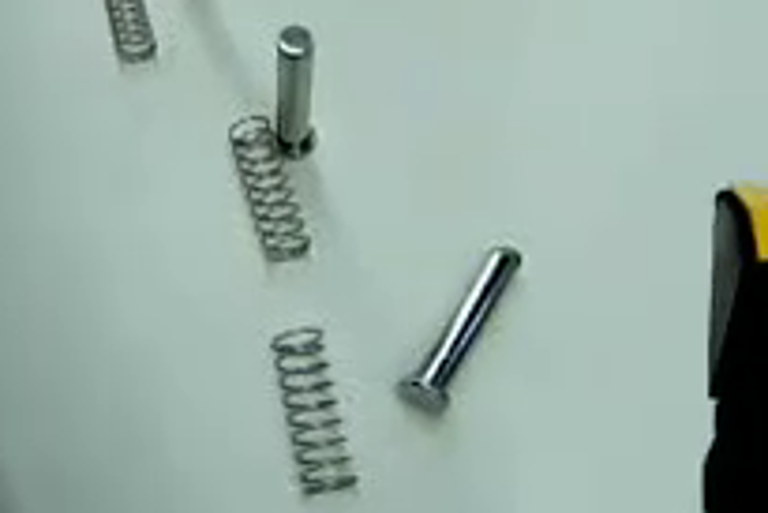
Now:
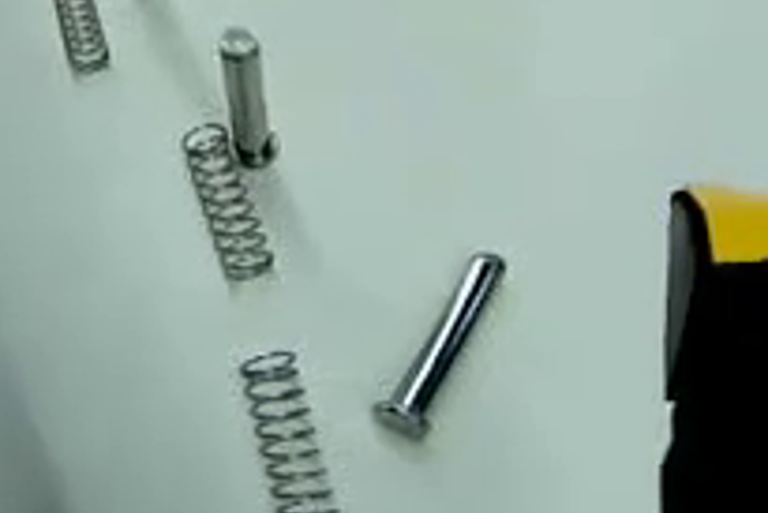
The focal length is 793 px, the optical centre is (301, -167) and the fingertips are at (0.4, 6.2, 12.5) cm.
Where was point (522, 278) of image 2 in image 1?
[534, 270]
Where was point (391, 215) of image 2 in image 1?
[417, 205]
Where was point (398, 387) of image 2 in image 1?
[420, 365]
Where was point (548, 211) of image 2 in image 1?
[564, 210]
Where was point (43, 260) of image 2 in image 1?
[87, 236]
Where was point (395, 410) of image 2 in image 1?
[417, 384]
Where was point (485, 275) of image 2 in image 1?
[502, 266]
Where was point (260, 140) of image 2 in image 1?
[301, 132]
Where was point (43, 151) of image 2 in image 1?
[89, 136]
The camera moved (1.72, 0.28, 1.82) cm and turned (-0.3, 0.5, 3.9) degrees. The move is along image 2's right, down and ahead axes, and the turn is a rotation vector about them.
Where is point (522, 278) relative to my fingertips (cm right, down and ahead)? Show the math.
Match in image 1: (534, 270)
Lens distortion: too large to triangulate
Estimated depth ≈ 20.1 cm
Right of the camera ≈ 6.5 cm
Down from the camera ≈ 13.1 cm
From the fingertips = (right, down, depth) - fingertips = (6.5, 13.1, 20.1) - (0.4, 6.2, 12.5) = (6.1, 6.9, 7.6) cm
Between the fingers? no
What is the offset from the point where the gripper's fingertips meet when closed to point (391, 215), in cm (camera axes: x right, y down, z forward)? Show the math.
Match in image 1: (417, 205)
Lens distortion: too large to triangulate
Estimated depth ≈ 22.3 cm
Right of the camera ≈ 2.8 cm
Down from the camera ≈ 11.8 cm
From the fingertips = (right, down, depth) - fingertips = (2.8, 11.8, 22.3) - (0.4, 6.2, 12.5) = (2.4, 5.6, 9.8) cm
Between the fingers? no
